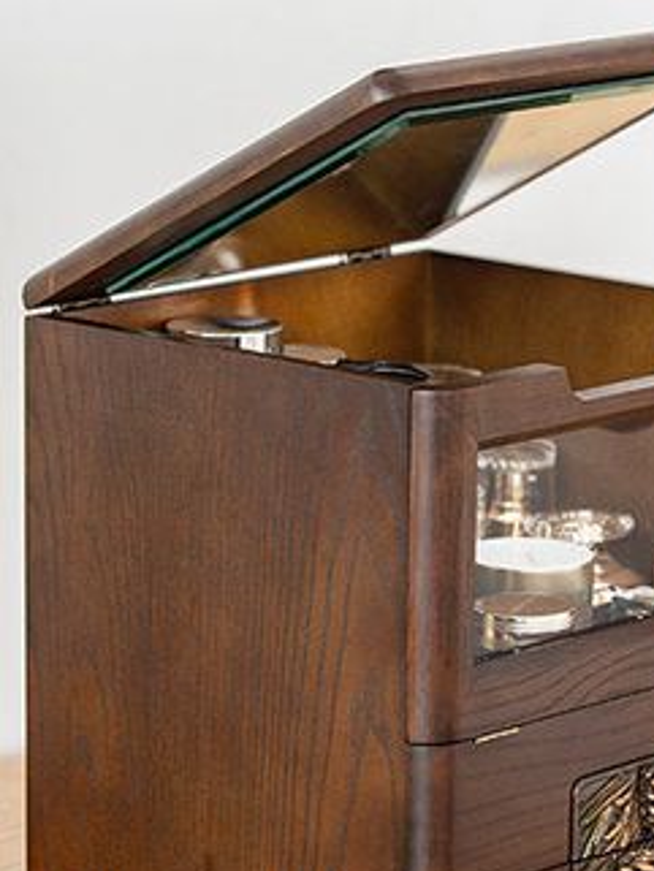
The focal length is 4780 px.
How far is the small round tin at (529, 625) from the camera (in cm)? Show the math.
Edges: (481, 630), (581, 616)
Real size ≈ 4.1 cm
Size in pixels = √((581 - 481)² + (630 - 616)²) = 101 px
Distance = focal length × real size / size in pixels = 4780 × 4.1 / 101 = 194.0 cm
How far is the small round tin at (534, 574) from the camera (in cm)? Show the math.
Edges: (475, 567), (591, 571)
Real size ≈ 4.8 cm
Size in pixels = √((591 - 475)² + (571 - 567)²) = 116 px
Distance = focal length × real size / size in pixels = 4780 × 4.8 / 116 = 197.8 cm
